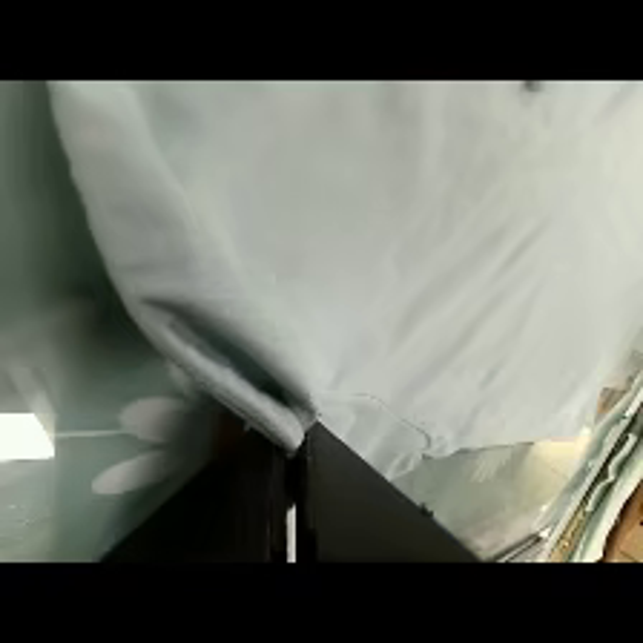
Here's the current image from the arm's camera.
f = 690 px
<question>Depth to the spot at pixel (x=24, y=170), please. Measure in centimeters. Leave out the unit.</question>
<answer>13.2</answer>
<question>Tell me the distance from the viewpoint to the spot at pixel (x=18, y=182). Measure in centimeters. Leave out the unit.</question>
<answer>13.2</answer>
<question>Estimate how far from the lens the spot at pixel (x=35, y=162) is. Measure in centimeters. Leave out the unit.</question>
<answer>13.3</answer>
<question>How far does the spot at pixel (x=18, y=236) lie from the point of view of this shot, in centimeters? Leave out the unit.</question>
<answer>13.7</answer>
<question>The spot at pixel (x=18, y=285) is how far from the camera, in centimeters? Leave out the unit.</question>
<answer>14.2</answer>
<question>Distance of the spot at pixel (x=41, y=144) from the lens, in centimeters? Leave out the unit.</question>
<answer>13.2</answer>
